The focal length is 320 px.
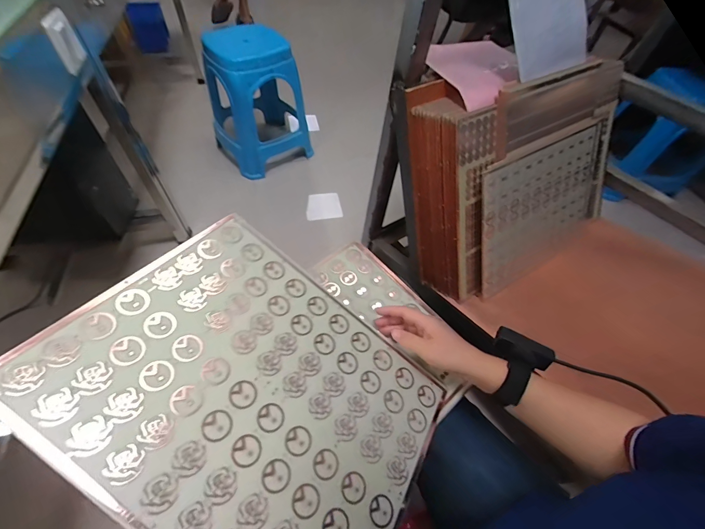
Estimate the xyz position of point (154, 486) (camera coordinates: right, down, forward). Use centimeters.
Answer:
(-17.4, 19.4, 28.2)

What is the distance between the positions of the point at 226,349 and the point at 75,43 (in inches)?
27.11

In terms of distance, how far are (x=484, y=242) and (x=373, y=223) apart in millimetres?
324

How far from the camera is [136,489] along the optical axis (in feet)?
0.90

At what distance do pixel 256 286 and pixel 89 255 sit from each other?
0.92 metres

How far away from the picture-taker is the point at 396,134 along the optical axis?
0.66 m

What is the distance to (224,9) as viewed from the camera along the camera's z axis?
6.839 feet

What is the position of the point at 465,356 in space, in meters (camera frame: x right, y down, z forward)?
(0.145, 0.118, 0.414)

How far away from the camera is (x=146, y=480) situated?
0.923ft

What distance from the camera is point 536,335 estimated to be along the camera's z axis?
2.542 ft

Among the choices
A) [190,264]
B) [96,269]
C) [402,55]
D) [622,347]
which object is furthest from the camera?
[96,269]

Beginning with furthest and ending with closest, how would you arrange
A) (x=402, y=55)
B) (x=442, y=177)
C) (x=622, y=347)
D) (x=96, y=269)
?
(x=96, y=269), (x=622, y=347), (x=442, y=177), (x=402, y=55)

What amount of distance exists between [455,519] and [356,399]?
238mm

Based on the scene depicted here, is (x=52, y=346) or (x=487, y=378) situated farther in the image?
(x=487, y=378)

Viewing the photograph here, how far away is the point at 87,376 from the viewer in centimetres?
30.1

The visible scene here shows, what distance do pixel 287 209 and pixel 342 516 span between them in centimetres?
148.6

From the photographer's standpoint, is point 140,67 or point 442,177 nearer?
point 442,177

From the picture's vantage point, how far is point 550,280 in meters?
0.79

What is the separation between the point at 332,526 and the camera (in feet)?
1.06

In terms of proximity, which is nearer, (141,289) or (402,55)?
(141,289)

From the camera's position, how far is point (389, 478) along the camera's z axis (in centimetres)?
37.1

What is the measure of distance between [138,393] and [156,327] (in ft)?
0.22

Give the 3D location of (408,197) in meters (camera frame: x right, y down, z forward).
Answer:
(0.124, -0.148, 0.713)
